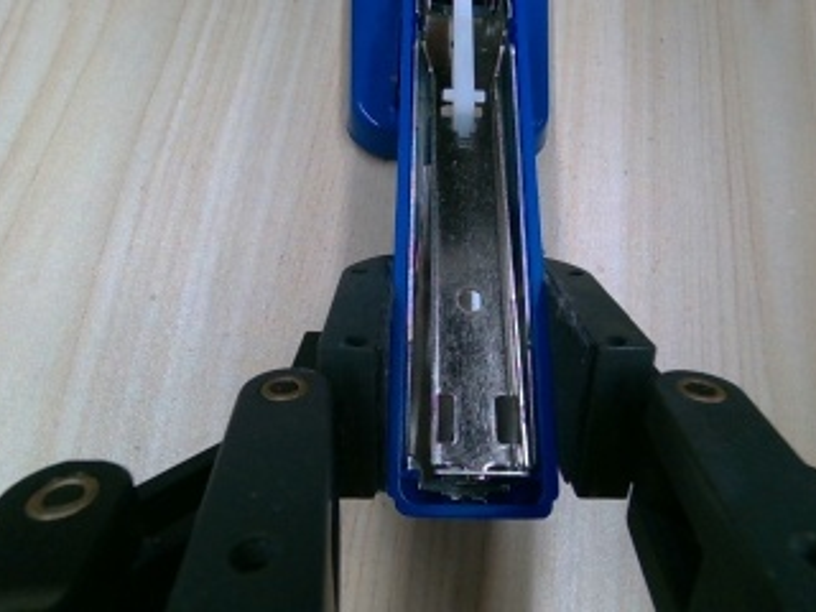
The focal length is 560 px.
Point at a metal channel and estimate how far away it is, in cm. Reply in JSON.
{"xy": [467, 424], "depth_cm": 8.3}
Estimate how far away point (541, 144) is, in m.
0.139
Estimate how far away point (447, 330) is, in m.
0.089
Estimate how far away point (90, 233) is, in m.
0.127
